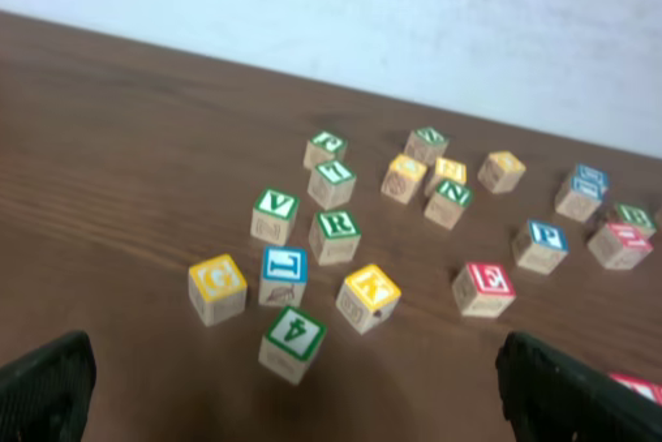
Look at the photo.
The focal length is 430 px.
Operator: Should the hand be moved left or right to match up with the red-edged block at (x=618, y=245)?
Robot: right
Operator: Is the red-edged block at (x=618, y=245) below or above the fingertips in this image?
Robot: above
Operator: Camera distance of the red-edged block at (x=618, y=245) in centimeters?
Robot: 37
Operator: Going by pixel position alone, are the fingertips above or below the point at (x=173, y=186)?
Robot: below
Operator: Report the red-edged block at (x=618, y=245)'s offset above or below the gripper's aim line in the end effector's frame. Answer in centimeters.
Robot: 12 down
